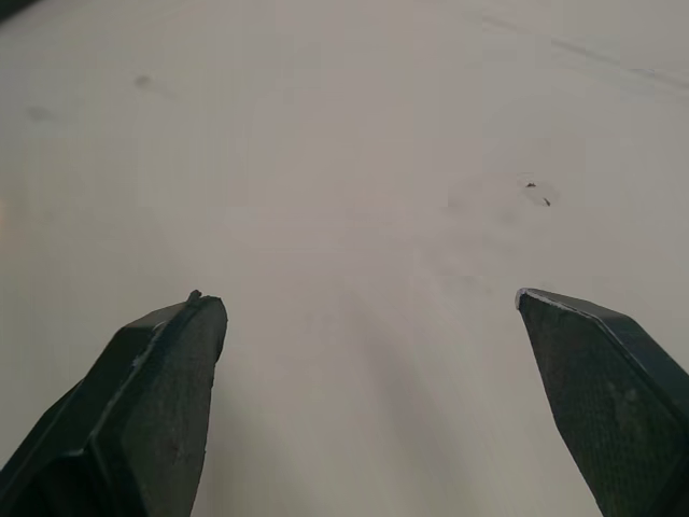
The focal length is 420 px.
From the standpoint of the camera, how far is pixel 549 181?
0.219 metres

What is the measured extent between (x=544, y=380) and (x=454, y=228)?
0.119 metres

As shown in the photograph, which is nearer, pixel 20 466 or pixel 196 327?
pixel 20 466

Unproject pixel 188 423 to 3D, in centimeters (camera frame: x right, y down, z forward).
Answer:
(-2.8, 2.9, 7.4)

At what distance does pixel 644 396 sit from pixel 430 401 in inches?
3.83

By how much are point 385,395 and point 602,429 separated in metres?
0.093

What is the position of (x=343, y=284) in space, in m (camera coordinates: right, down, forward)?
(-0.001, 0.011, 0.182)

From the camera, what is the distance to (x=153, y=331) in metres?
0.070

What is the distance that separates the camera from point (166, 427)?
0.065m

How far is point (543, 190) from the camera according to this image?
0.216 meters

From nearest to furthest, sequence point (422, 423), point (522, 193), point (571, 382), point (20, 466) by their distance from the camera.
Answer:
point (20, 466), point (571, 382), point (422, 423), point (522, 193)

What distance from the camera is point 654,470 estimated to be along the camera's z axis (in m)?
0.059

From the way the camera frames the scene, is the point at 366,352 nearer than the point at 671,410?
No

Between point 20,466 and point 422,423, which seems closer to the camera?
point 20,466

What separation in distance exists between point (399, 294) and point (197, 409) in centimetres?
11.5

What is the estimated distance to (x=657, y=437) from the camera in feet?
0.190

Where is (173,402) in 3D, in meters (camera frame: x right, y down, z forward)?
(-0.028, 0.023, 0.068)

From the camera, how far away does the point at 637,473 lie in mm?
62

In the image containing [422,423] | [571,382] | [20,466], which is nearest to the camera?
[20,466]

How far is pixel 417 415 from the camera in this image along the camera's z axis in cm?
14.8

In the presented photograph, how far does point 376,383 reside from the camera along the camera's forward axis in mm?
158

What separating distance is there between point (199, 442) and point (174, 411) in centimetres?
1.4

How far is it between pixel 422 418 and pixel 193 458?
0.304 feet
